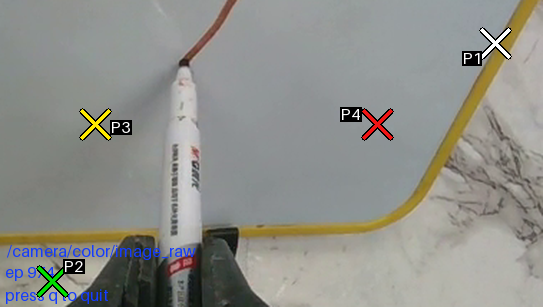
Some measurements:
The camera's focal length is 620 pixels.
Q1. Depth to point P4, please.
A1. It's about 22.7 centimetres away.

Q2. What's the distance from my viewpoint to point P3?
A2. Close to 19.6 centimetres.

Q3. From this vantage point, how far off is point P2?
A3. Roughly 25.2 centimetres from the viewpoint.

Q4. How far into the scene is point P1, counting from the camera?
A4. That's 21.5 centimetres.

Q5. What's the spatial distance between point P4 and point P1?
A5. They're about 4.6 centimetres apart.

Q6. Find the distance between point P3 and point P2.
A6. Estimated: 9.2 centimetres.

